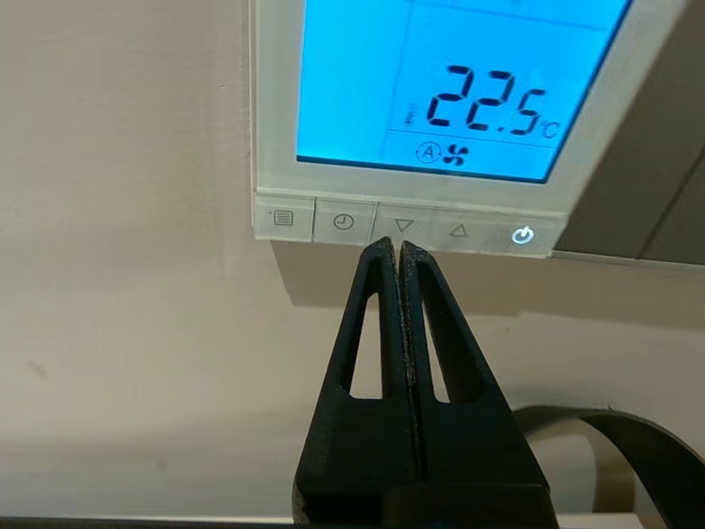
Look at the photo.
(1) Point to any buttons.
Solution: (405,227)
